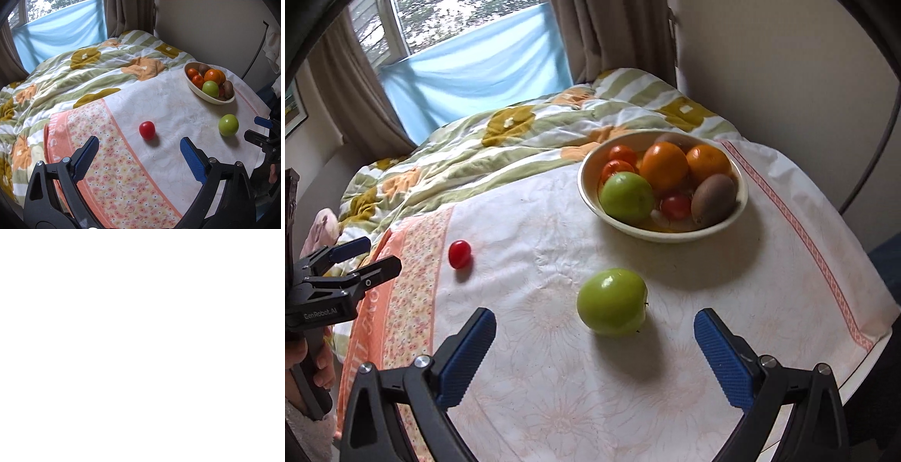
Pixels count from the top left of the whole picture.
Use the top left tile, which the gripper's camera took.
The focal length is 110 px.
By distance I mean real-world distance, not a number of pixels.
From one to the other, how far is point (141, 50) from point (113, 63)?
0.242 meters

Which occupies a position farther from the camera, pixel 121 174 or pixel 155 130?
pixel 155 130

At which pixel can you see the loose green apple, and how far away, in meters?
(228, 125), 0.175 meters

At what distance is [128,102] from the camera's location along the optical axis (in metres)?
0.255

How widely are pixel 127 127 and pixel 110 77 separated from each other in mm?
428

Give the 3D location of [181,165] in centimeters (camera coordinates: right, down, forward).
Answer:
(7.8, 10.7, 16.9)

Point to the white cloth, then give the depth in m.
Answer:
[176, 114], 0.238 m

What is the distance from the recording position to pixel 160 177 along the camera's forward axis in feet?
0.515

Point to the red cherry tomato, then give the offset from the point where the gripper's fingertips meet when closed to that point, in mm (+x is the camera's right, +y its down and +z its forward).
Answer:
(147, 129), offset (13, 5, 59)

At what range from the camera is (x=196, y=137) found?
0.202 meters

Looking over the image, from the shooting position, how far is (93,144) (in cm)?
10.1

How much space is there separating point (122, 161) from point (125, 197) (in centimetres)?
6.8

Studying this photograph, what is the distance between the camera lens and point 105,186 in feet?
0.469

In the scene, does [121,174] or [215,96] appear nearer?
[121,174]

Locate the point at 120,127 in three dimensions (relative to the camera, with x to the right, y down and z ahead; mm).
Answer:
(-40, 40, 215)

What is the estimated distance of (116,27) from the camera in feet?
3.000

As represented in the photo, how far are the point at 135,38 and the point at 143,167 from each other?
1.066 meters

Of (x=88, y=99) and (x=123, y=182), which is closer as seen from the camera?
(x=123, y=182)

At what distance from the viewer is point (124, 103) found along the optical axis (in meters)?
0.252

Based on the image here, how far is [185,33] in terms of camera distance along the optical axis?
84.7 centimetres

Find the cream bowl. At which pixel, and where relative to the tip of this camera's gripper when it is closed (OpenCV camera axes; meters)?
(196, 89), offset (0.148, -0.080, 0.120)
